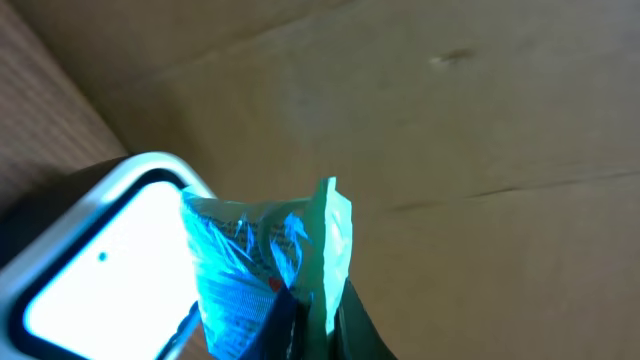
How much distance separates the camera from the point at (x=454, y=232)? (in centimetres)
24.5 cm

In terms of distance to the camera, which is greater: the point at (x=326, y=256) or the point at (x=544, y=160)?
The point at (x=544, y=160)

Estimate the distance from the camera to the point at (x=172, y=80). (in centimetres)
20.8 cm

Determine whether the point at (x=215, y=193) or the point at (x=535, y=157) is closer to the camera.
The point at (x=535, y=157)

dist the point at (x=172, y=80) to the point at (x=341, y=165)? (in centimetres)
12.4 cm

Distance of the point at (x=341, y=165) from camera < 15 cm? Return a boolean.
False

